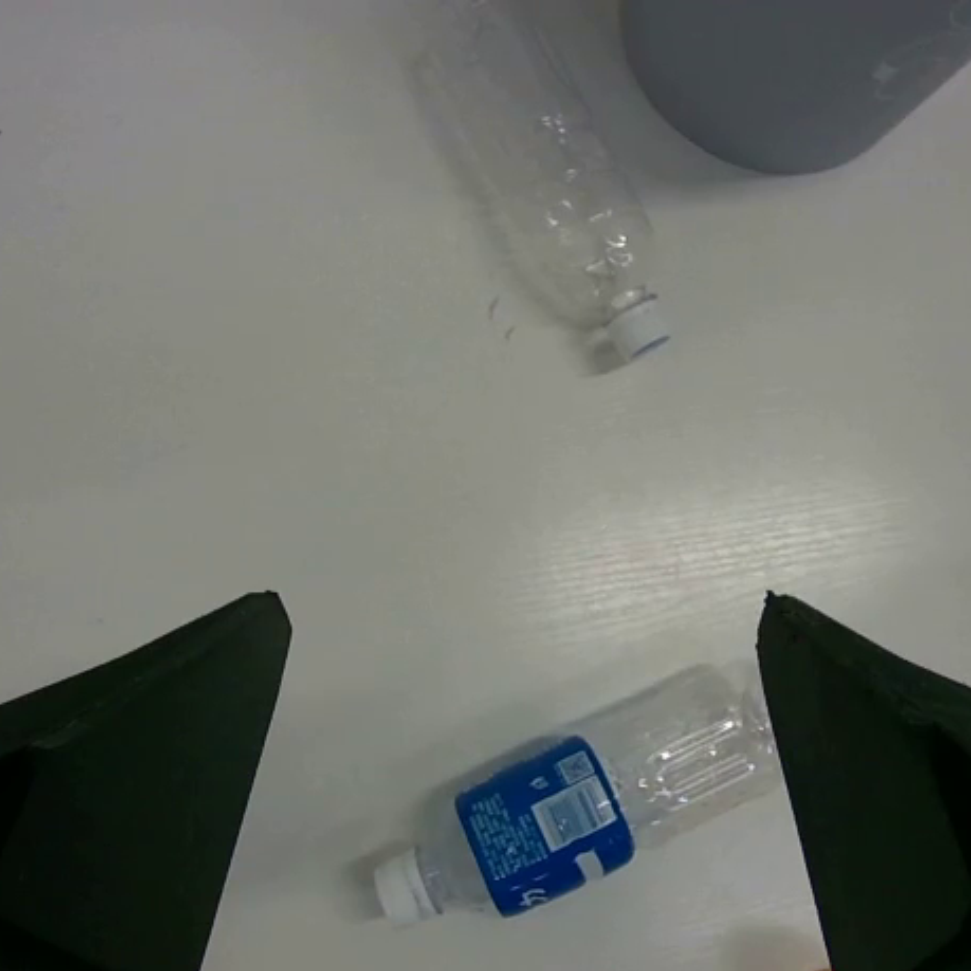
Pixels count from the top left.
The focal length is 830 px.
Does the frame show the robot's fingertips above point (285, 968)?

yes

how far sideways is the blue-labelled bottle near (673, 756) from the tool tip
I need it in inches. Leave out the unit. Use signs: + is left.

-3

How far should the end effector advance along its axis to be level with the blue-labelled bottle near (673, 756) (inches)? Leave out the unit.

4

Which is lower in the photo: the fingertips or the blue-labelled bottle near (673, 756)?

the blue-labelled bottle near (673, 756)

